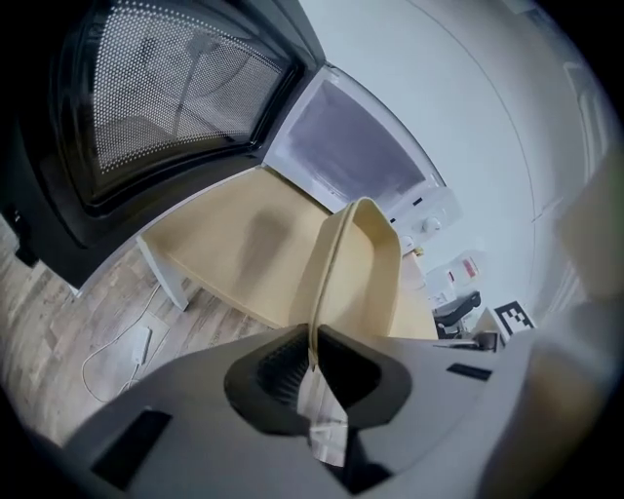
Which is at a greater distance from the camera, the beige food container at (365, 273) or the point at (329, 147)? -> The point at (329, 147) is deeper.
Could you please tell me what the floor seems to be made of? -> Wood or wood-look planks
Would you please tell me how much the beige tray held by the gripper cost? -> Can't tell from the photo
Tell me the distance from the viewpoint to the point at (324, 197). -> I'd estimate 0.344 meters.
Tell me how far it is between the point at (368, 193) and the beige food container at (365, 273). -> The distance is about 0.227 meters.
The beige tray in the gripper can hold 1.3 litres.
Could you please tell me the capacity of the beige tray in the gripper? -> 1.3 litres
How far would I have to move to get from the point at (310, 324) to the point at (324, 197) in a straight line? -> Around 0.306 meters, point to point.
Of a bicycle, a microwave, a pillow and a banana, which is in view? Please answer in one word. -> Microwave
